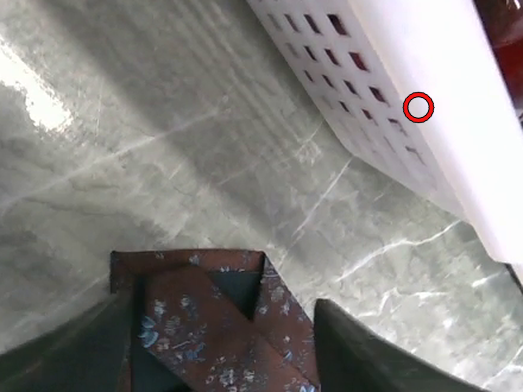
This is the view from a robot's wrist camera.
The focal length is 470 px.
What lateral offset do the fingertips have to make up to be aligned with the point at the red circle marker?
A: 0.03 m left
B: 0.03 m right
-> B
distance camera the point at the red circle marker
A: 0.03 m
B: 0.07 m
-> B
